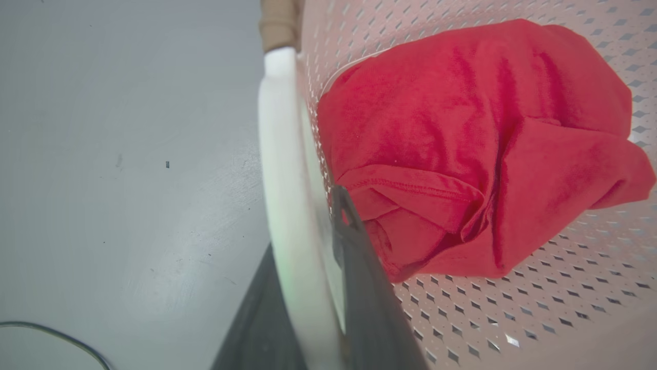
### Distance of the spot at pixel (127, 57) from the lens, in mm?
Somewhere near 342 millimetres.

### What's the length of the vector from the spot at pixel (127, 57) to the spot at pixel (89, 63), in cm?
Straight line: 6 centimetres.

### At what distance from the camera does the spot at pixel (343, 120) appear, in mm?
The depth is 242 millimetres.

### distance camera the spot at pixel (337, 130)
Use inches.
That's 10 inches.

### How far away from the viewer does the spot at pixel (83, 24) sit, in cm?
Around 35 centimetres.

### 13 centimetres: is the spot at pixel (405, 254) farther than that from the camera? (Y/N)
Y

